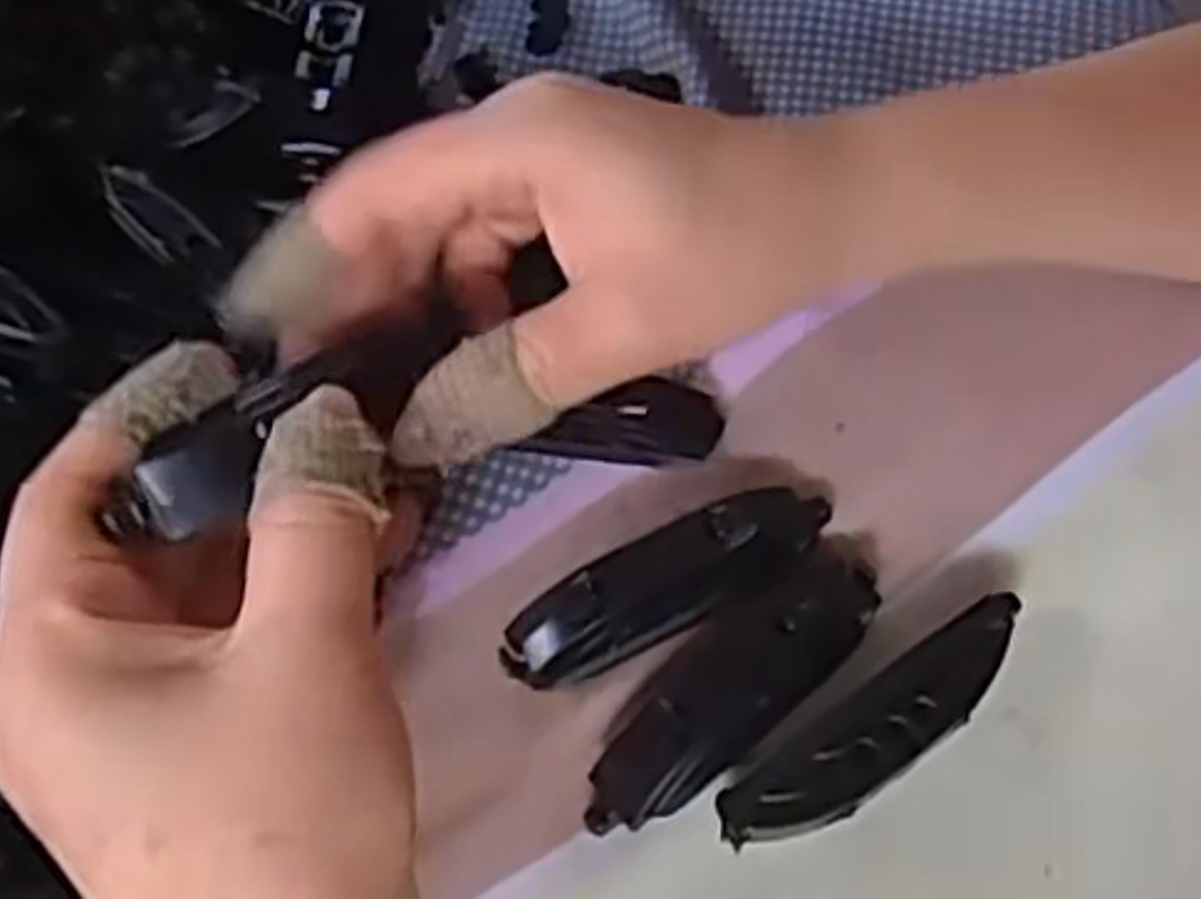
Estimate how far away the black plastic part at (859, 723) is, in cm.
31.6
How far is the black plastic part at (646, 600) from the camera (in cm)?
33.5
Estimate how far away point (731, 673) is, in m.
0.314
